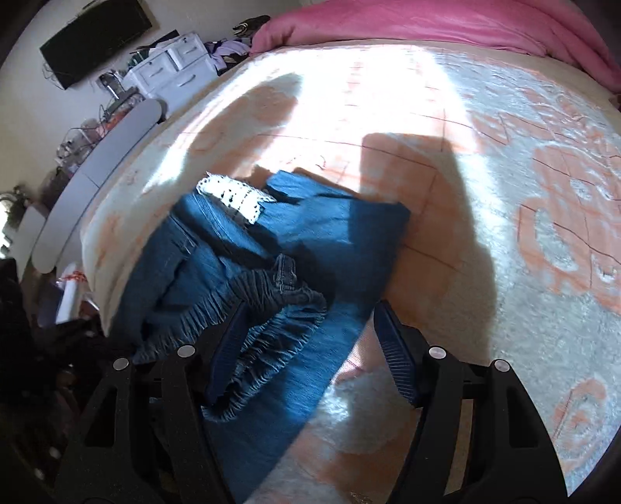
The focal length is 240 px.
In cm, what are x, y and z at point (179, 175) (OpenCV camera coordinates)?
(-19.6, -10.7, 30.8)

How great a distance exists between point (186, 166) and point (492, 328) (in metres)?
0.398

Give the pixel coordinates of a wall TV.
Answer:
(97, 35)

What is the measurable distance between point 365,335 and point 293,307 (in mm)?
43

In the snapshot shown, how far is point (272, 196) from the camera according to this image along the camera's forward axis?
0.602 feet

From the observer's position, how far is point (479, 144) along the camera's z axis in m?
0.167

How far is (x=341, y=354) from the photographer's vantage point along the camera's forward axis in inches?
4.57

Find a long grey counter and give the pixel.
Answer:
(97, 154)

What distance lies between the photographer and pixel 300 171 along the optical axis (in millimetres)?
217

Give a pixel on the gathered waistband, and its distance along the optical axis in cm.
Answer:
[271, 310], 11.8 cm

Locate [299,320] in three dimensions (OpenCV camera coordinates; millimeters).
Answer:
(-5, 38, 119)

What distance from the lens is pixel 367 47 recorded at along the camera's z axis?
409mm

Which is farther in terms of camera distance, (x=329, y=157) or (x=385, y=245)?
(x=329, y=157)

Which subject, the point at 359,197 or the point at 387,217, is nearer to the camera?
the point at 387,217

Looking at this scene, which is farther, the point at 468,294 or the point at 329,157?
the point at 329,157

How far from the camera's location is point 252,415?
10.4 cm

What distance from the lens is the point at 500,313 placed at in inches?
3.92

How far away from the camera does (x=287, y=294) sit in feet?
0.387

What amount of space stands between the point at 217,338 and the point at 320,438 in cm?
8.1

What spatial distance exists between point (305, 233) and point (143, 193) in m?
0.347
